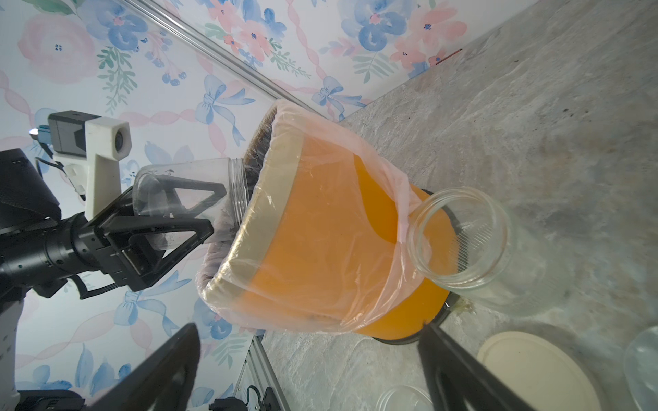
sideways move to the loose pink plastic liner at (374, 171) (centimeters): 5.7 to the right
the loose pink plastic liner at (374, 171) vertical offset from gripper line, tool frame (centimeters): 1.5 up
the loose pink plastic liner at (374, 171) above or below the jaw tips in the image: above
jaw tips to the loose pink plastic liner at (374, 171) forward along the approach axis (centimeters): 15.6
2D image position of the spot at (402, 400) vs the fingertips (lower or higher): lower
